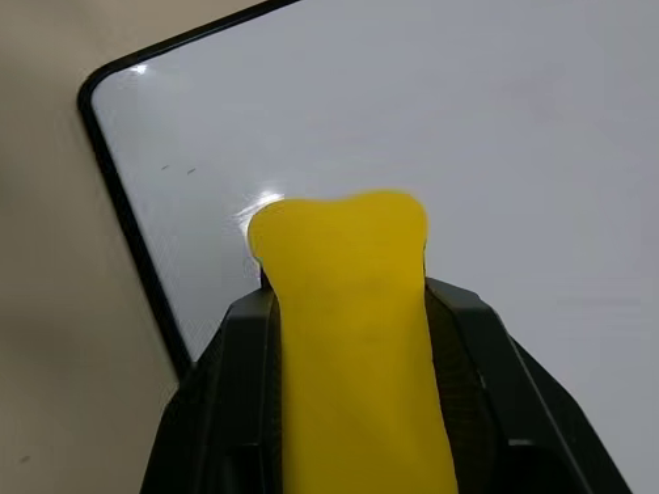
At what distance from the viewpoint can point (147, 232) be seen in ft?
0.410

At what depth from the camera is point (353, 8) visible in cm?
16.1

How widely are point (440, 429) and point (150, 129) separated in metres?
0.109

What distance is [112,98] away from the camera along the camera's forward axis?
144mm

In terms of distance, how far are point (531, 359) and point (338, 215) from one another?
44 millimetres

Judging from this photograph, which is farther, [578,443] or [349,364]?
[349,364]

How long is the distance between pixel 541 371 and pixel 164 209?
0.311ft

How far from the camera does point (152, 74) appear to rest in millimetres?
149

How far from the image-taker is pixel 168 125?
0.464ft

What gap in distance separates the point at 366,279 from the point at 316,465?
1.30 inches

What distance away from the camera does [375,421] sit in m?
0.079

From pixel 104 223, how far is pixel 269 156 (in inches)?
1.86

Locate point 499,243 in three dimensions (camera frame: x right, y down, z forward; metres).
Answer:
(0.040, -0.001, 0.125)

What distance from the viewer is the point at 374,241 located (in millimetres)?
99

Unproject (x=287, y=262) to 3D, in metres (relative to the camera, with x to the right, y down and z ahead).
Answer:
(-0.008, 0.003, 0.097)

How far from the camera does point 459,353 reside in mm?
76

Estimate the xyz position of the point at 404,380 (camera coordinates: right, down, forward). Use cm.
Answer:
(1.2, 2.1, 8.3)

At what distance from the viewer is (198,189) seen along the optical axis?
13.2cm

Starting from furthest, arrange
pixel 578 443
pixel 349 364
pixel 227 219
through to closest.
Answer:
pixel 227 219 > pixel 349 364 > pixel 578 443

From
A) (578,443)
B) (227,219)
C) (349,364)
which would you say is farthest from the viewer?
(227,219)

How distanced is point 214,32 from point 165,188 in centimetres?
5.7

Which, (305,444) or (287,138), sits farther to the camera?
(287,138)
